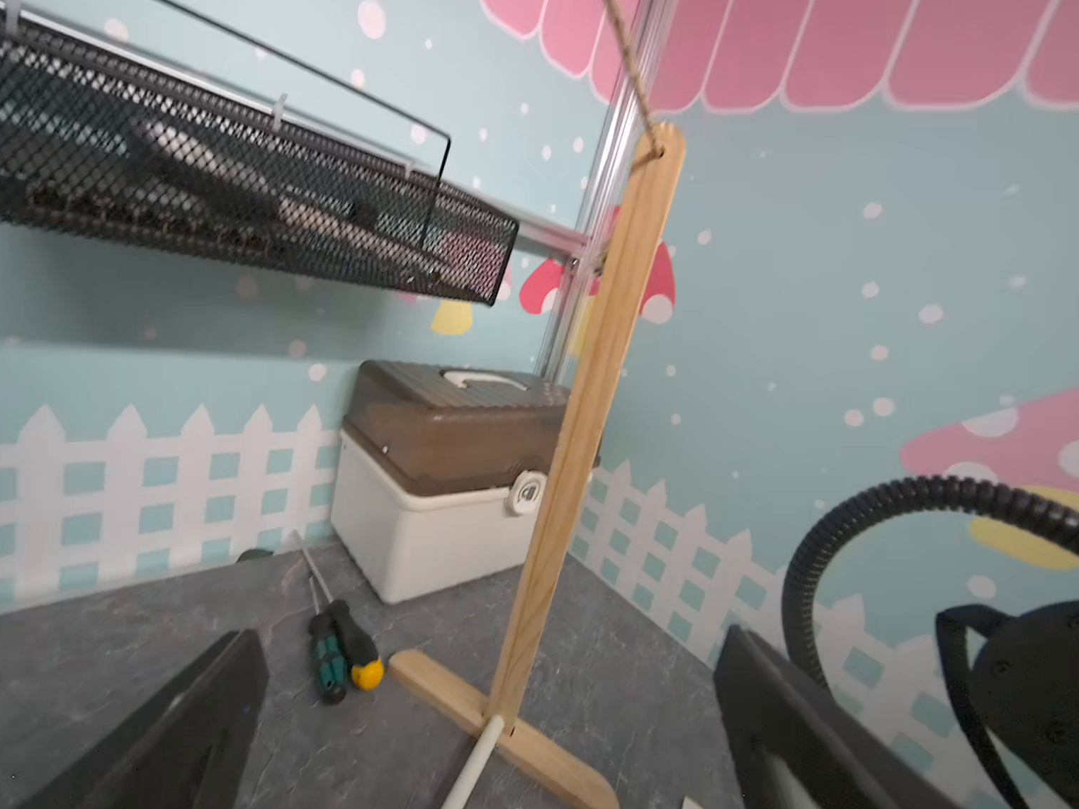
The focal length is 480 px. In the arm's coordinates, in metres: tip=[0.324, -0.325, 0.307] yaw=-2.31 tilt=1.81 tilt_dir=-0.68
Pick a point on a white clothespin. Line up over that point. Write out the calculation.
White clothespin: pixel (13, 5)
Where the gripper would land: below the image
Offset right in the image ≈ -0.338 m
Offset up in the image ≈ 0.252 m
Image right, in the arm's axes = (cos(yaw), sin(yaw)) = (cos(-2.31), sin(-2.31)) = (-0.674, -0.739)
Image up, in the arm's axes = (-sin(yaw), cos(yaw)) = (0.739, -0.674)
Move = offset right * image right + offset up * image up = -0.338 * (-0.674, -0.739) + 0.252 * (0.739, -0.674) = (0.414, 0.080) m
New position = tip + move = (0.324, -0.325) + (0.414, 0.080) = (0.738, -0.245) m
Distance to move = sqrt(0.414^2 + 0.080^2) = 0.422 m
Lined up before the move (within 0.02 m)? 0.422 >= 0.02, so no
